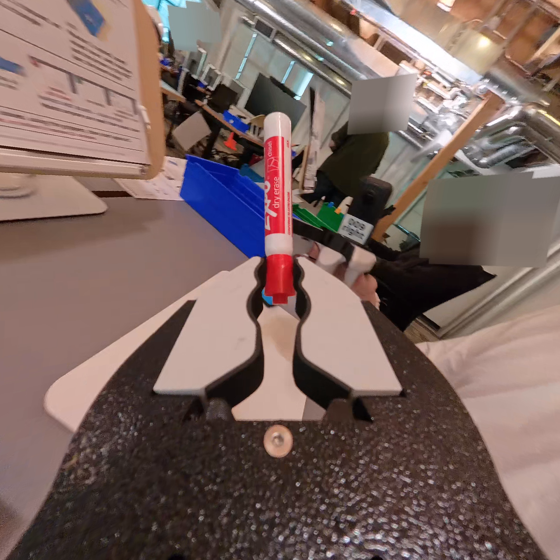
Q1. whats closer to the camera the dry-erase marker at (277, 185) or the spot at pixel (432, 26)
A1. the dry-erase marker at (277, 185)

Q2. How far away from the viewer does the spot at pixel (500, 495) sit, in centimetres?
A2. 4.5 centimetres

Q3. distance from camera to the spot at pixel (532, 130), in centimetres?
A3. 252.7 centimetres

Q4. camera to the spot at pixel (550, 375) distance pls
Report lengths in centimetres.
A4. 26.4 centimetres

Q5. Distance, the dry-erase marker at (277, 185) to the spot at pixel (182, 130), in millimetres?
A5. 3699 millimetres

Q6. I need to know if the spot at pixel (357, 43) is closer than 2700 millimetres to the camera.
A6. no

